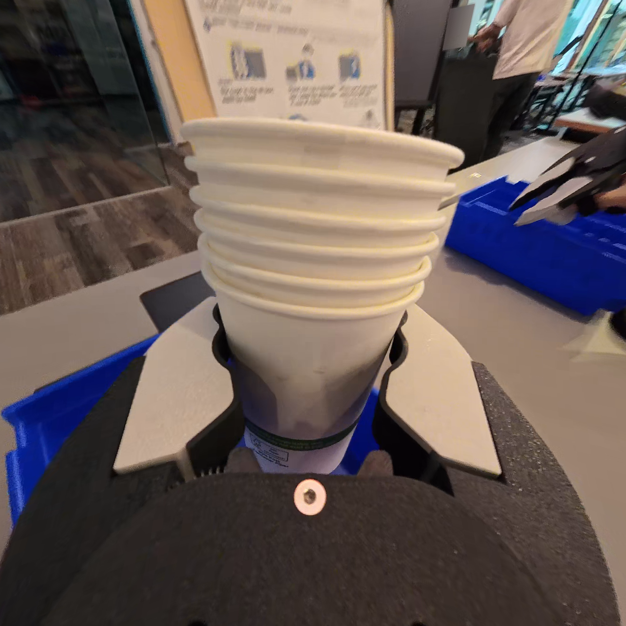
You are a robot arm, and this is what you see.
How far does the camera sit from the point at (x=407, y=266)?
About 77 millimeters.

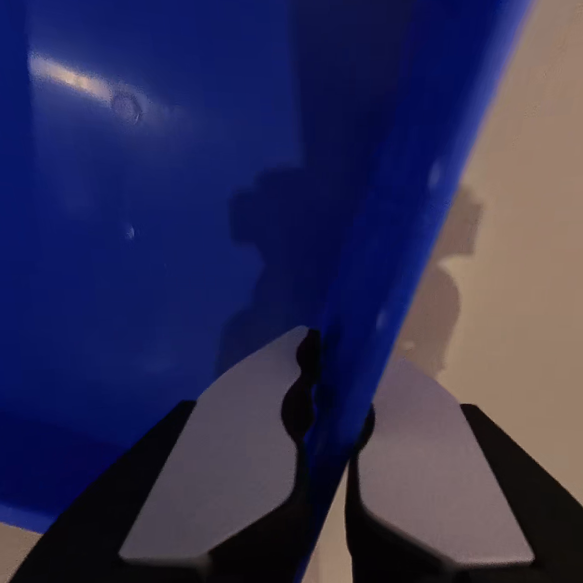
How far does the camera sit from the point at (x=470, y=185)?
About 154 millimeters.

